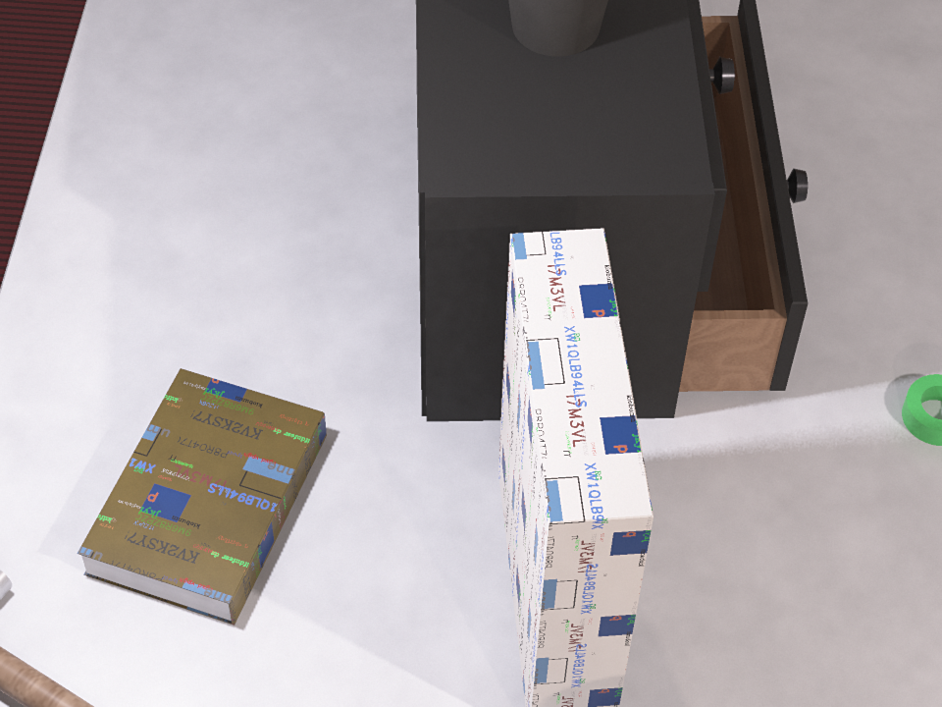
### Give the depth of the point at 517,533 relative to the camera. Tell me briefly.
I'd say 4.1 feet.

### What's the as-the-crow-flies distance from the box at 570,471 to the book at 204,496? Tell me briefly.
Around 1.2 feet, point to point.

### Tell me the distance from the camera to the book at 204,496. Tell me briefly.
About 4.4 feet from the camera.

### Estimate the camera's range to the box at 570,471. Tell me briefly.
3.5 feet, roughly.

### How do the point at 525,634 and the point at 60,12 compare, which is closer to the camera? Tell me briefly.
the point at 525,634

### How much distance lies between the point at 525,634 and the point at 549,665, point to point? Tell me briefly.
Roughly 0.2 feet.

